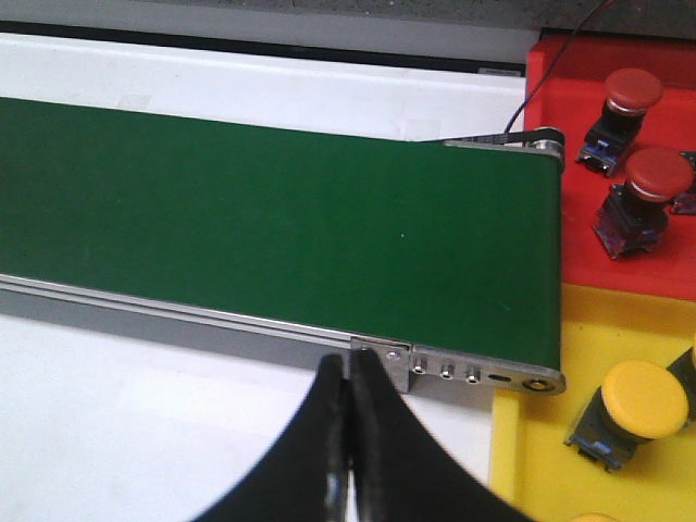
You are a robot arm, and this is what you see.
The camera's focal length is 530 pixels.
Q: Moving forward 200 mm along where it's aimed, does the hand stay short of the red button at (634,89)? (yes/no)
A: yes
Q: The red button at (634,89), left or right of the fingertips, and how much?
A: 194 mm right
Q: Would moving the gripper 900 mm in its pointing direction leave it still before the red tray at (569,102)? (yes/no)
A: no
Q: Tell me the gap between the fingertips and the yellow tray at (612,326).
A: 296 mm
Q: Which side would I find the yellow cap at (644,397) on relative to my fingers, left or right?
A: right
Q: Relative to my fingertips, how far to the side is the red tray at (569,102)?
A: 193 mm right
Q: How far in front of the tool tip does the yellow cap at (644,397) sit along the gripper's pointing direction, ignoring sideways offset?
A: 119 mm
